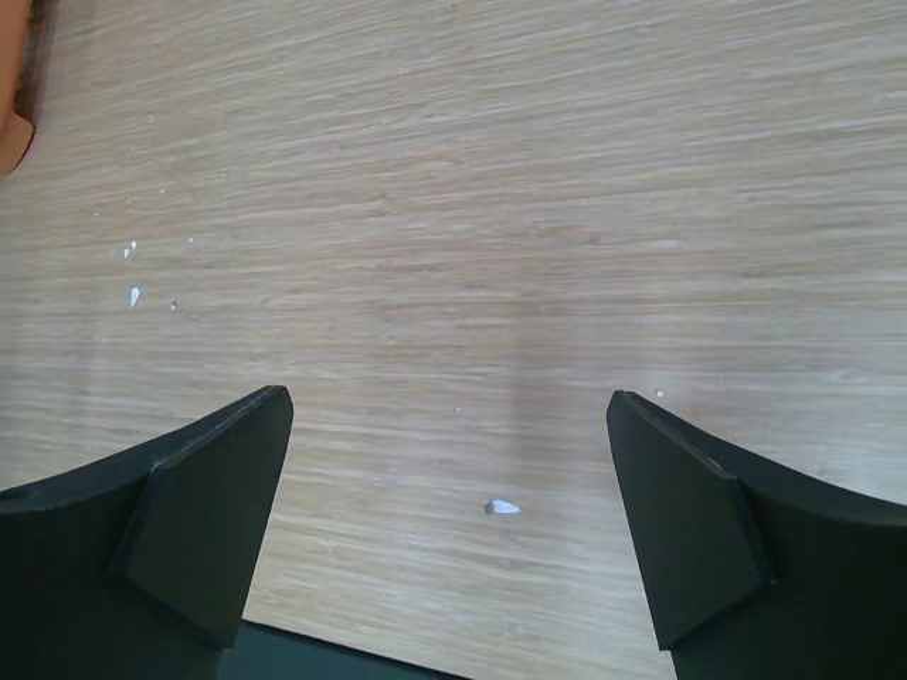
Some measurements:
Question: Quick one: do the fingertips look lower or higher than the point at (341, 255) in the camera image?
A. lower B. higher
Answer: A

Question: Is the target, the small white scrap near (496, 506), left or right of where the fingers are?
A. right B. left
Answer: A

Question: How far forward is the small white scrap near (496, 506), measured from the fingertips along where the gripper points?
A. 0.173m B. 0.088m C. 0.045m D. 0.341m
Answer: C

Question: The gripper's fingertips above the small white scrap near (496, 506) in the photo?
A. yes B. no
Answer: A

